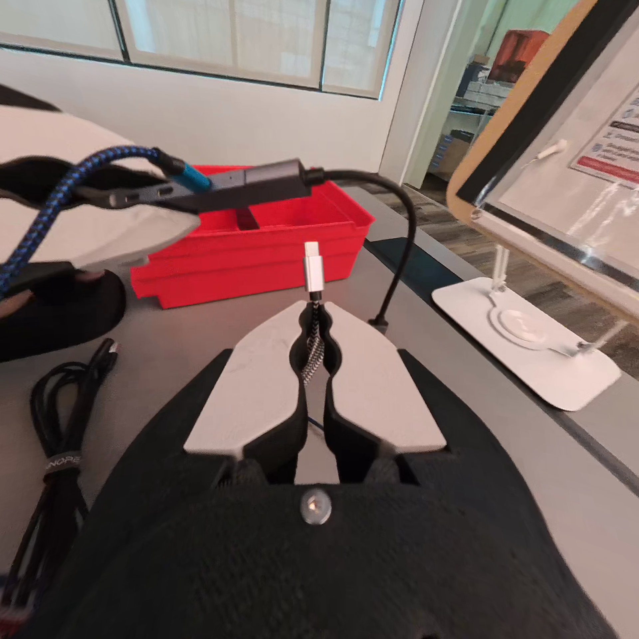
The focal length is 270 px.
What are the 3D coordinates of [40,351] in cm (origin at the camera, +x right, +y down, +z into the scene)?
(-27.4, 3.1, 26.4)

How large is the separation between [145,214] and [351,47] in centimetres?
338.7

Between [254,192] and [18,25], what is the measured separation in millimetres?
2834

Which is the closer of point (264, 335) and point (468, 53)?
point (264, 335)

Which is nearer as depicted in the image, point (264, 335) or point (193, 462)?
point (193, 462)

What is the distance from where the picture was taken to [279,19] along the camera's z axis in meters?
2.101

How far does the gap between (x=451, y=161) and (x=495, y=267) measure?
3530mm

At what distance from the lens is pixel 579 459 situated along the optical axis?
26.8 centimetres

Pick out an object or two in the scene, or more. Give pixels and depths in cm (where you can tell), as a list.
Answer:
- white stand (518, 345): 36.8 cm
- white-and-black braided cable (313, 349)
- grey table (173, 331): 30.9 cm
- red bin (256, 249): 31.1 cm
- coiled black cable (65, 415)

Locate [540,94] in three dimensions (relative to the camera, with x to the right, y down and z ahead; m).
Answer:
(0.237, -0.242, 0.287)

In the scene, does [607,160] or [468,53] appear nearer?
[607,160]

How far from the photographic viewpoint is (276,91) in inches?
92.12

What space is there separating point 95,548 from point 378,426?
0.060 metres

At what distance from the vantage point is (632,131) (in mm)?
235

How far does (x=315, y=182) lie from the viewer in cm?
11.1

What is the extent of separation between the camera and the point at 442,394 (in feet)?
0.254

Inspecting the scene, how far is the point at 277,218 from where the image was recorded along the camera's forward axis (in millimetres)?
512

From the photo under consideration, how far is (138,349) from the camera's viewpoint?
0.937 ft
